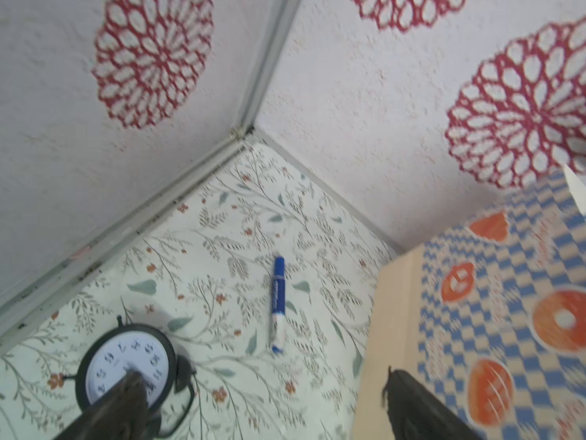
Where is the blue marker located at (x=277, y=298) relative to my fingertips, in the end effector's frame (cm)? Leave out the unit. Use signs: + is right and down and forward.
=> (+1.4, +15.5, +23.5)
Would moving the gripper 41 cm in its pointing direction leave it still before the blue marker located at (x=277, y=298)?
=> no
